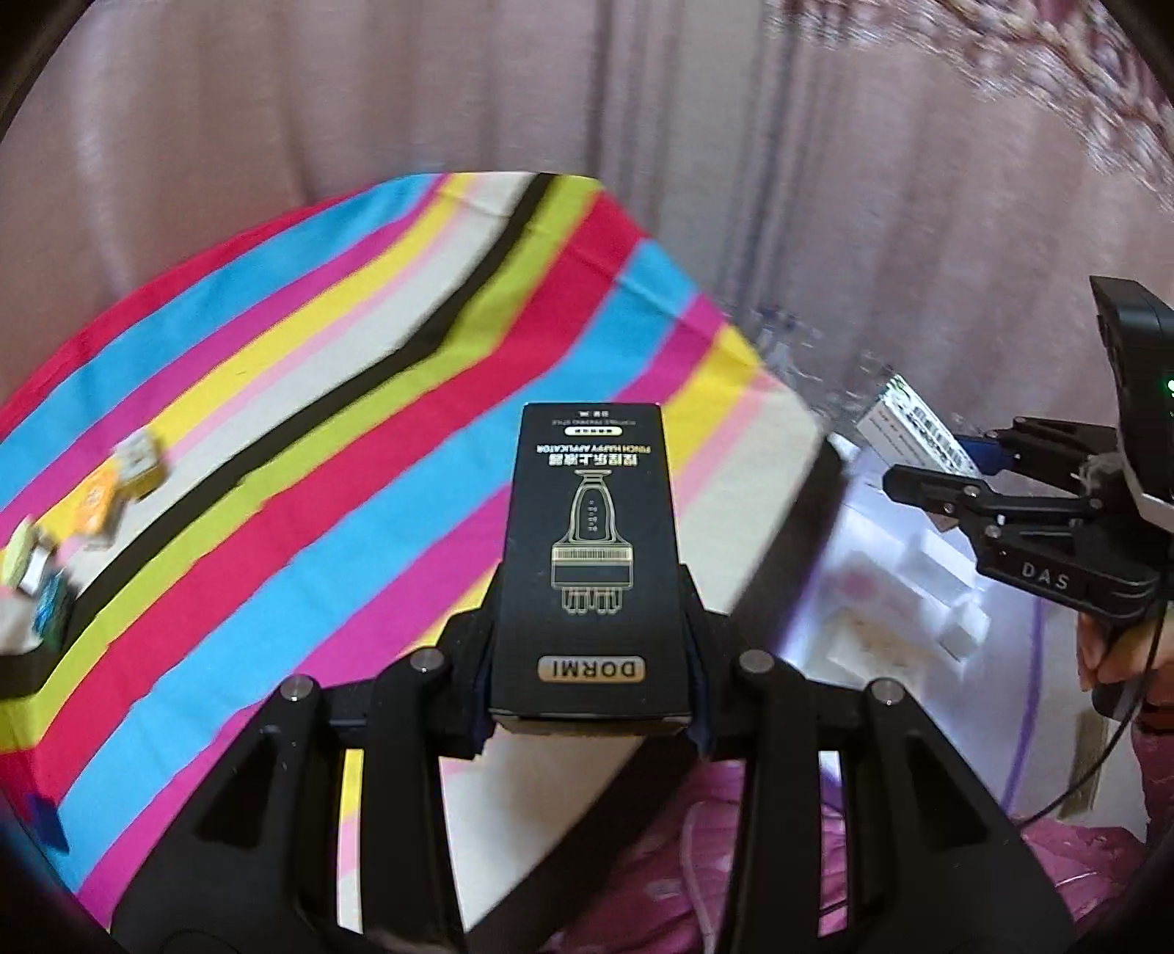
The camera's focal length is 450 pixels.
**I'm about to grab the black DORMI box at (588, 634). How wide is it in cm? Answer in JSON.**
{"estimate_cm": 3.7}

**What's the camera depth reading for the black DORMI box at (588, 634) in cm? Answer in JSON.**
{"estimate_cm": 8.4}

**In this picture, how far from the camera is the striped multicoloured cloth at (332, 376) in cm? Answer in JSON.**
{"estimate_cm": 38.6}

